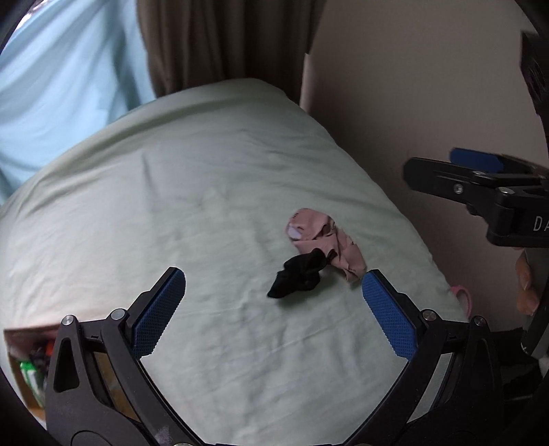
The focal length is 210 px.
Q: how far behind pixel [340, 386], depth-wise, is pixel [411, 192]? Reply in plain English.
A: In this image, pixel [411, 192] is behind pixel [340, 386] by roughly 25.4 cm.
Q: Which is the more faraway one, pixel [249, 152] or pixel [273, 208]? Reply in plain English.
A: Ranking pixel [249, 152] and pixel [273, 208] by depth, the farther comes out as pixel [249, 152].
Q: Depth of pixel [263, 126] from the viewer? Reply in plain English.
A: The range from the camera to pixel [263, 126] is 47.7 cm.
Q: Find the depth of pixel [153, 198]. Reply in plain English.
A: Looking through the camera, pixel [153, 198] is about 34.9 cm away.
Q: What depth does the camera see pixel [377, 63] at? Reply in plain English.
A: From where the picture was taken, pixel [377, 63] is about 38.3 cm away.
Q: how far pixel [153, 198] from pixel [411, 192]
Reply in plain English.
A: Pixel [153, 198] and pixel [411, 192] sit about 58.8 cm from each other.
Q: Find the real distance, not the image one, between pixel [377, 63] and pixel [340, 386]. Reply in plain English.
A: The estimated distance from pixel [340, 386] to pixel [377, 63] is 65.8 cm.
